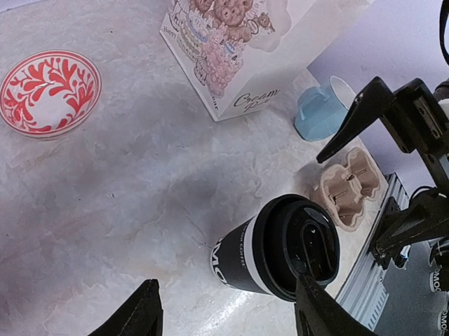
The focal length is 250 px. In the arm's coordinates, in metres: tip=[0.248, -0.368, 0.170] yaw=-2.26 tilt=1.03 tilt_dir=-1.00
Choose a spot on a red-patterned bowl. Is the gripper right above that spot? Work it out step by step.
Red-patterned bowl: pixel (50, 91)
Spot straight below the gripper: (152, 289)
Error right in the image ≈ -0.159 m
Error up in the image ≈ 0.194 m
Image right, in the arm's axes = (cos(yaw), sin(yaw)) = (cos(-2.26), sin(-2.26)) = (-0.636, -0.772)
Image up, in the arm's axes = (-sin(yaw), cos(yaw)) = (0.772, -0.636)
Move = error right × image right + error up × image up = -0.159 × (-0.636, -0.772) + 0.194 × (0.772, -0.636) = (0.251, -0.001) m
New position = tip + move = (0.248, -0.368) + (0.251, -0.001) = (0.499, -0.369) m
Distance to move = √(0.251² + (-0.001)²) = 0.251 m
Lined up (within 0.02 m)? 0.251 ≥ 0.02, so no
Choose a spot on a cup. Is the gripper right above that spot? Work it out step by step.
Cup: pixel (325, 104)
Spot straight below the gripper: (152, 289)
Error right in the image ≈ 0.214 m
Error up in the image ≈ 0.258 m
Image right, in the arm's axes = (cos(yaw), sin(yaw)) = (cos(-2.26), sin(-2.26)) = (-0.636, -0.772)
Image up, in the arm's axes = (-sin(yaw), cos(yaw)) = (0.772, -0.636)
Move = error right × image right + error up × image up = 0.214 × (-0.636, -0.772) + 0.258 × (0.772, -0.636) = (0.063, -0.329) m
New position = tip + move = (0.248, -0.368) + (0.063, -0.329) = (0.311, -0.697) m
Distance to move = √(0.063² + (-0.329)²) = 0.335 m
Lined up (within 0.02 m)? 0.335 ≥ 0.02, so no
